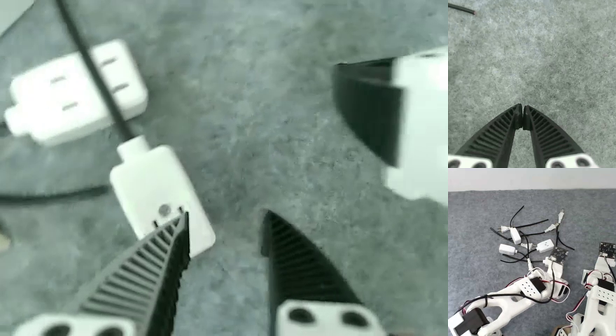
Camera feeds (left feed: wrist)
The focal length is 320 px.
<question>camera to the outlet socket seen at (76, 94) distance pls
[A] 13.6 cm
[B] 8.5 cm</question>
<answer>A</answer>
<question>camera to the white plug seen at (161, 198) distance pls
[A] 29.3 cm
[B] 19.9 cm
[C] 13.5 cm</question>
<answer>C</answer>
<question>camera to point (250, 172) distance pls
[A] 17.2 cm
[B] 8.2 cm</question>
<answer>A</answer>
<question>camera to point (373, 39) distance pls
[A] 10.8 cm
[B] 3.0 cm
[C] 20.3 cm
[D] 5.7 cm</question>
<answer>C</answer>
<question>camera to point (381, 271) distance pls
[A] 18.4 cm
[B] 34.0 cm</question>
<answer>A</answer>
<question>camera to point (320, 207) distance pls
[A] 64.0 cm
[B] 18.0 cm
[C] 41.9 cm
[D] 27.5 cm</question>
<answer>B</answer>
